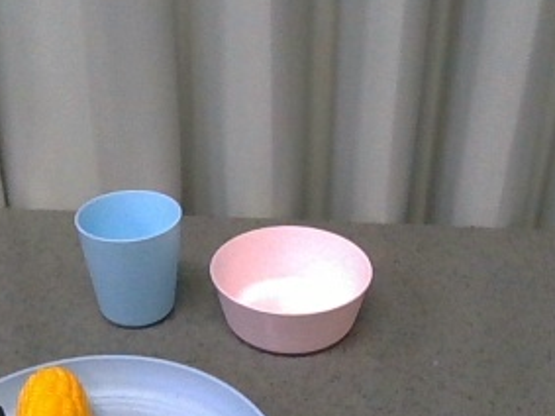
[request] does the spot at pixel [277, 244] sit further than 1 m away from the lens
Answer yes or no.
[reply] no
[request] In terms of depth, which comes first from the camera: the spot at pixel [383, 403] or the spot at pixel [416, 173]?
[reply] spot at pixel [383, 403]
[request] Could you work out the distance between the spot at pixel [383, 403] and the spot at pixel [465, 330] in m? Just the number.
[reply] 0.110
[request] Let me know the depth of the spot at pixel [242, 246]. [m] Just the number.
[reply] 0.628
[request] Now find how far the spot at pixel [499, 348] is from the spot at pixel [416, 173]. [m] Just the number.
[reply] 0.228
